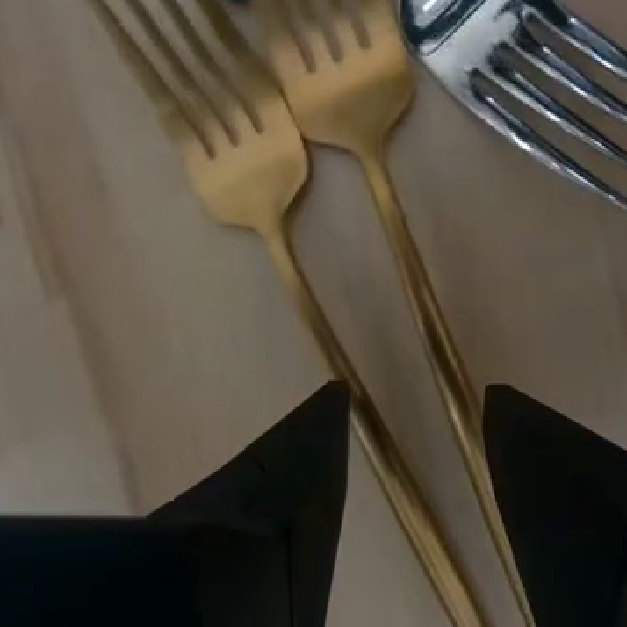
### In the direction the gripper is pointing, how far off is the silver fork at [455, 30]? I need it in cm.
Around 2.7 cm to go.

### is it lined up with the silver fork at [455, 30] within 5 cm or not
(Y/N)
N

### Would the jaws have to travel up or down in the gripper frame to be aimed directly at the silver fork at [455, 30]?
Shift up.

